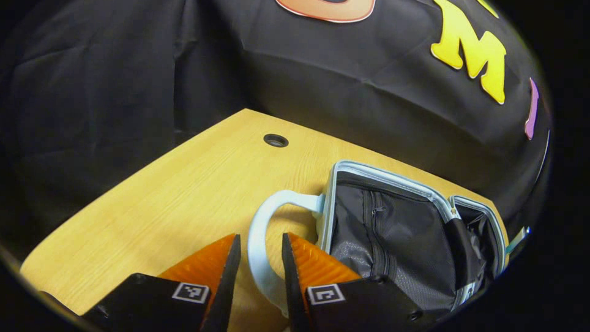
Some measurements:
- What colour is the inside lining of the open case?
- black
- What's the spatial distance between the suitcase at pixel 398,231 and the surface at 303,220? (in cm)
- 12.9 cm.
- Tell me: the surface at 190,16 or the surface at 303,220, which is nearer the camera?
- The surface at 303,220.
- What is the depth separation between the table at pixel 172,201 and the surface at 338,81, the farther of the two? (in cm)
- 23.2 cm.
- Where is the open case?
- The open case is on the table, next to the gripper.
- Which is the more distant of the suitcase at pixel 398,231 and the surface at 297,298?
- The suitcase at pixel 398,231.
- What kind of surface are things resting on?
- a light wooden table
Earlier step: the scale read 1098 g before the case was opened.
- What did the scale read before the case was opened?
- 1098 g
